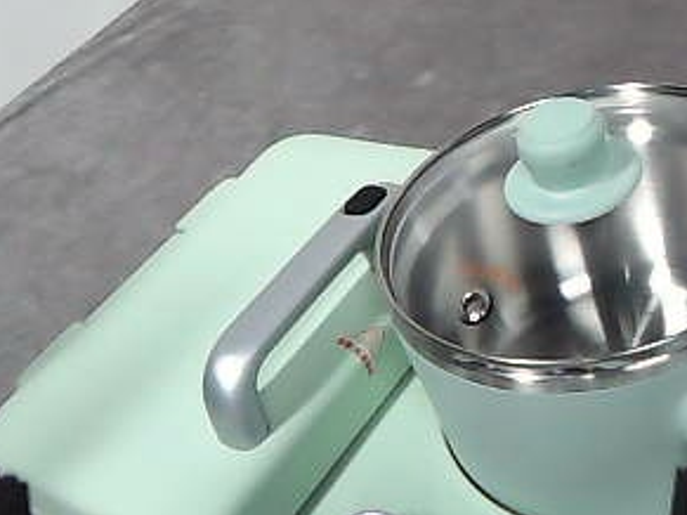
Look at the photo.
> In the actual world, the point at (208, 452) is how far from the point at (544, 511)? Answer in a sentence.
The point at (208, 452) and the point at (544, 511) sit about 139 mm from each other.
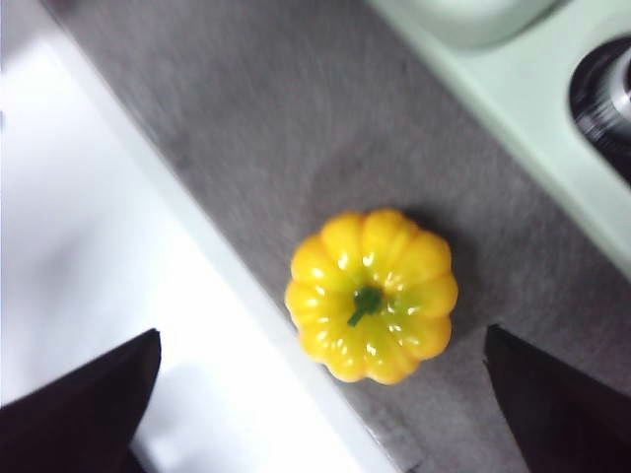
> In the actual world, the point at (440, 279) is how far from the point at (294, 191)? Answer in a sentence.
The point at (440, 279) and the point at (294, 191) sit about 102 mm from each other.
